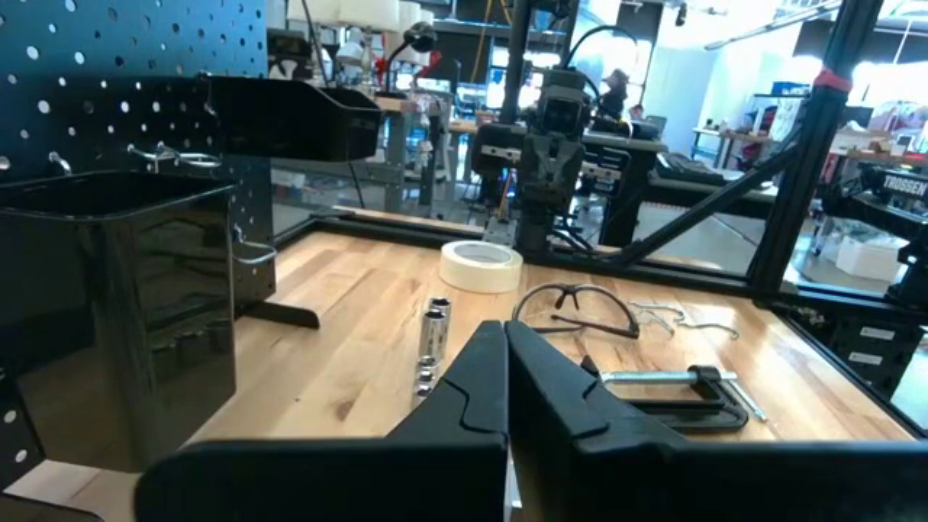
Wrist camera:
EE vertical move in image to aim at the peg board located at 105,58:
up
the peg board located at 105,58 L-R distance from jaws:
8.7 inches left
the peg board located at 105,58 distance from viewpoint:
10.7 inches
